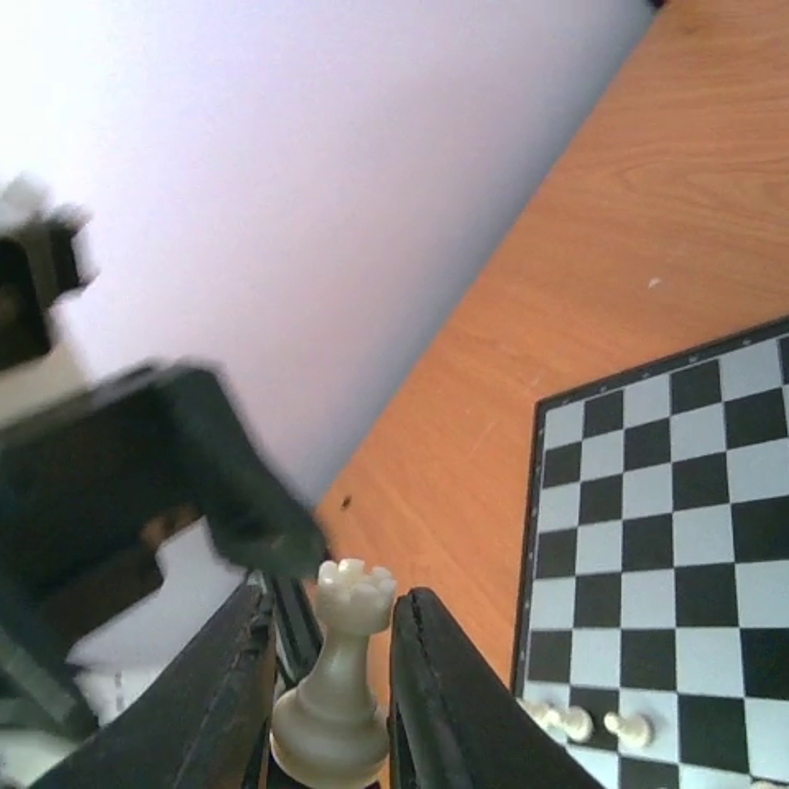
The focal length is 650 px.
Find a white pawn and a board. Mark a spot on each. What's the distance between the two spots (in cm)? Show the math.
White pawn: pixel (633, 730), depth: about 32.4 cm
Board: pixel (687, 600), depth: about 33.2 cm
Difference across the image: about 7.1 cm
Depth difference = 33.2 - 32.4 = 0.8 cm
Straight-line distance = sqrt(difference across the image^2 + depth difference^2) = sqrt(7.1^2 + 0.8^2) = 7.1 cm
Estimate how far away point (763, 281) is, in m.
0.400
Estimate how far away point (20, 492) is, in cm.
17.7
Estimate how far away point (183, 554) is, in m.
0.779
